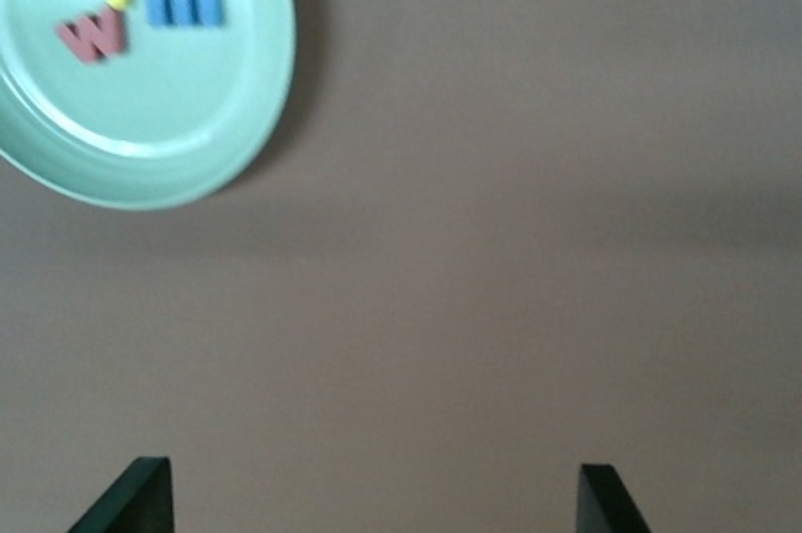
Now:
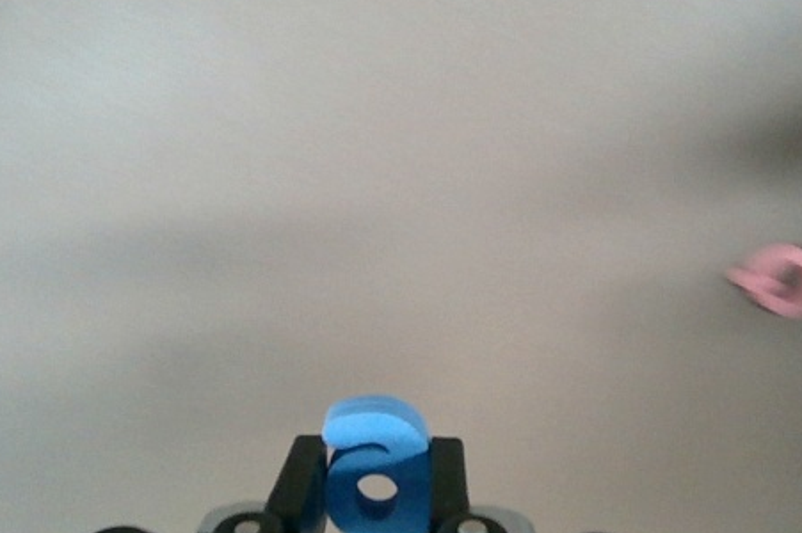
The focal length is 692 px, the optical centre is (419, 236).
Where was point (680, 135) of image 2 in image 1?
out of view
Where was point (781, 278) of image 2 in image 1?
out of view
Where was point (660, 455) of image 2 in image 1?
out of view
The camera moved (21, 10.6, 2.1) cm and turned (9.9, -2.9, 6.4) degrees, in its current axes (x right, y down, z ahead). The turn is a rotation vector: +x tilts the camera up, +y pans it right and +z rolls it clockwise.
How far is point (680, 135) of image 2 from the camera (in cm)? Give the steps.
Same point in image 1: out of view, so can't triangulate
Depth by eye ≈ 31.6 cm
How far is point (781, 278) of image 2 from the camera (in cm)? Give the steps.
Same point in image 1: out of view, so can't triangulate
Depth by eye ≈ 32.3 cm
